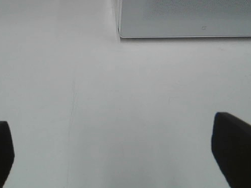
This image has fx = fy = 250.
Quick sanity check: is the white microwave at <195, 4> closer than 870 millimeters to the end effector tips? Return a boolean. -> true
